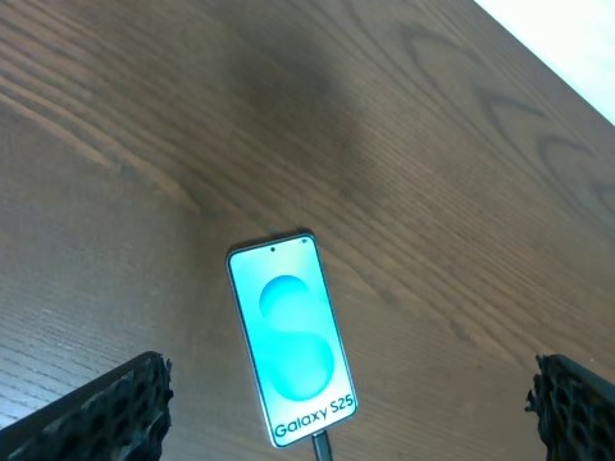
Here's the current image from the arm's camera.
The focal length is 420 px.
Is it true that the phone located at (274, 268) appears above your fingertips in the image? Yes.
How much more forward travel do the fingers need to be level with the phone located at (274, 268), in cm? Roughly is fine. The remaining forward travel before the fingers are even with the phone located at (274, 268) is 20 centimetres.
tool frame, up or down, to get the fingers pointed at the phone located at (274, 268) For pointing at the phone located at (274, 268), the required vertical shift in the end effector's frame is down.
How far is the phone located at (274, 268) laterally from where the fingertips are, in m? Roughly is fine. For the fingers to line up with the phone located at (274, 268), the hand should shift 0.06 metres to the left.
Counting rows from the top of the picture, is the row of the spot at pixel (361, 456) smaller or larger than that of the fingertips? The row number is larger for the spot at pixel (361, 456).
